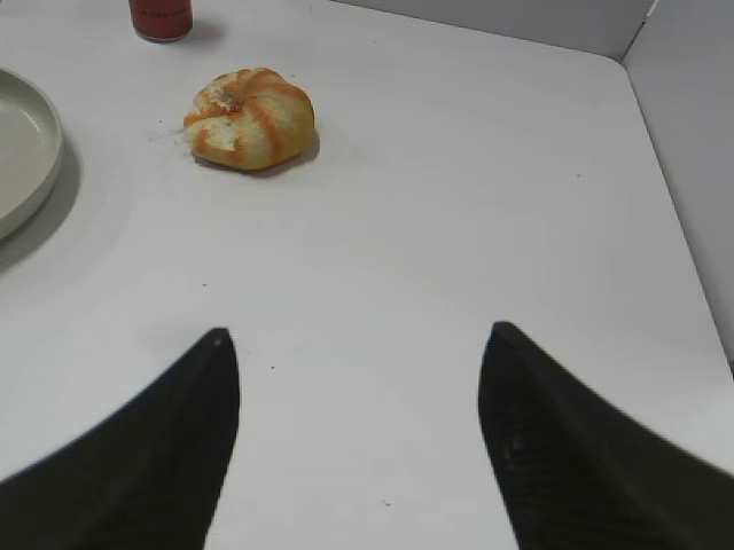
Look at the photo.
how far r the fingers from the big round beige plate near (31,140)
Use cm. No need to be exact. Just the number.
42
